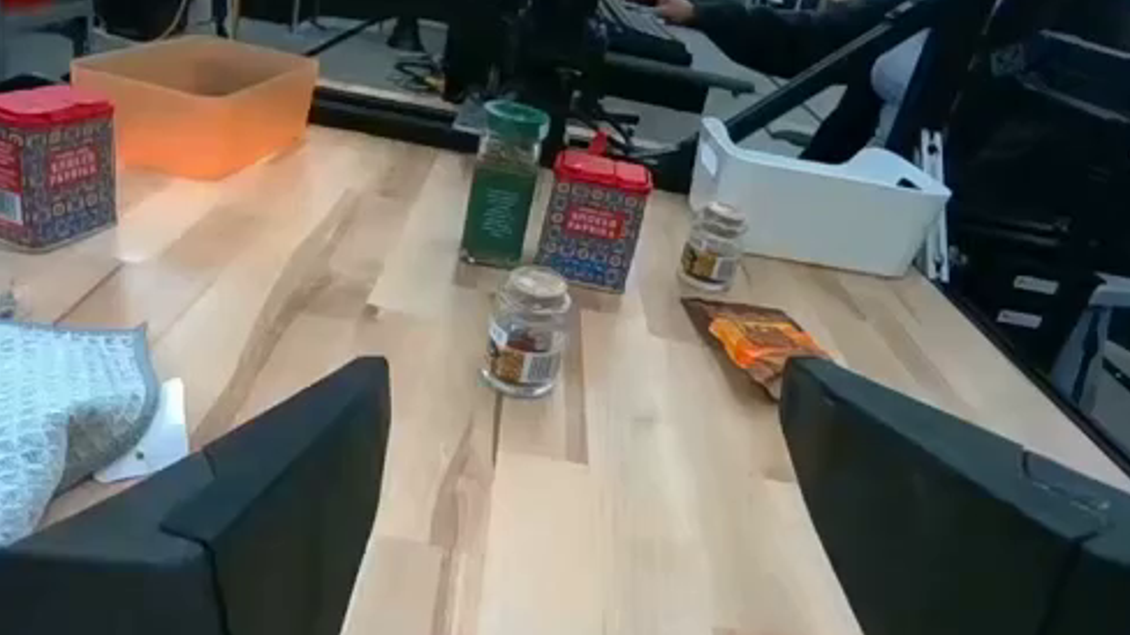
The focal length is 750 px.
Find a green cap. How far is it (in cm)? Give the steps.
Position in the image: (517, 121)
Endpoints: (487, 120), (547, 120)
Apparent size = 547 - 487 = 60 px
True size: about 3.9 cm
Distance = focal length * true size / apparent size = 750 * 3.9 / 60 = 48.8 cm
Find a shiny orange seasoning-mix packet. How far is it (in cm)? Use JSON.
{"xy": [758, 337], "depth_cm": 47.5}
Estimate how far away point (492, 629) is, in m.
0.266
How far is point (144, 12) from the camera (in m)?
3.761
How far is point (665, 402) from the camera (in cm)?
41.5
